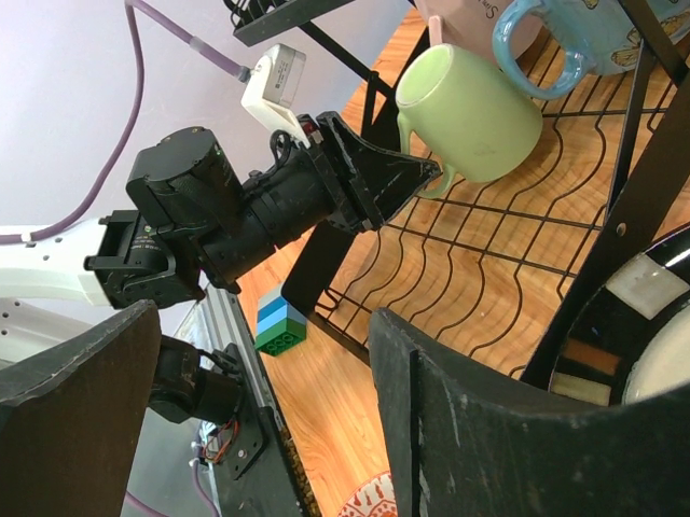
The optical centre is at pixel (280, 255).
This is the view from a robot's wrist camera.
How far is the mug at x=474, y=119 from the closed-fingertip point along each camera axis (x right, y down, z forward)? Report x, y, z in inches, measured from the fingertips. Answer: (6.3, -5.0, 8.5)
